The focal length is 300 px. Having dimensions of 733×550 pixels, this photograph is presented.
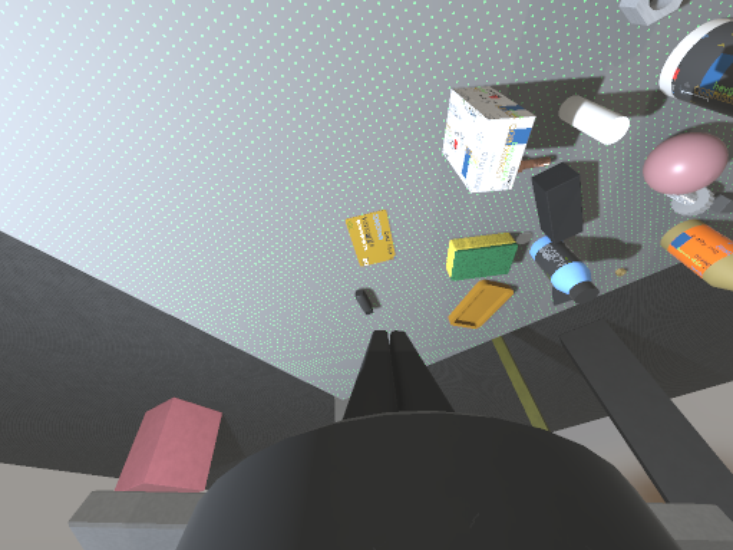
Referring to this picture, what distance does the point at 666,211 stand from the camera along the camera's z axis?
437 millimetres

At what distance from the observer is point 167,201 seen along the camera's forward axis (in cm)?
34.6

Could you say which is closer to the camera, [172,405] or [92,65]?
[92,65]

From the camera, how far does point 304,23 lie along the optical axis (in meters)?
0.251

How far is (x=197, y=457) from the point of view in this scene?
2168 millimetres

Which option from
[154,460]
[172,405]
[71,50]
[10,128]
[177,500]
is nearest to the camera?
[177,500]

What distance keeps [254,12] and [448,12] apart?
0.159 metres

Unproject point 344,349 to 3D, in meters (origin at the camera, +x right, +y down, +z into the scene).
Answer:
(-0.042, 0.147, 0.597)

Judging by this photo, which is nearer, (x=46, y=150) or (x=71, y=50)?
(x=71, y=50)

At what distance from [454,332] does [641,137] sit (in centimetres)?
39.3

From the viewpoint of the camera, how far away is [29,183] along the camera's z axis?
12.42 inches

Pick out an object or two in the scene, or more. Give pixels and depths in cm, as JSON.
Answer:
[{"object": "plug", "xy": [363, 302], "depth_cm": 47.6}, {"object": "cylinder", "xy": [594, 119], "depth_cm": 28.0}, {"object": "bolt", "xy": [534, 162], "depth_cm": 34.9}, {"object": "box", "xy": [485, 138], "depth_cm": 24.1}, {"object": "sponge", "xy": [481, 256], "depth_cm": 41.6}, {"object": "card", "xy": [372, 237], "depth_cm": 41.2}]

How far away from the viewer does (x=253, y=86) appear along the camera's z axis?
0.912 feet

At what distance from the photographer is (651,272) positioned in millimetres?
530

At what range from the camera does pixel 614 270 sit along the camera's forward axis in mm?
516

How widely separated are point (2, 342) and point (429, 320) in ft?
7.721

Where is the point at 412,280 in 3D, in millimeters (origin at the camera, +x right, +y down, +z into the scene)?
(73, 9, 480)

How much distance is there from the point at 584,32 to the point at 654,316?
2693 millimetres
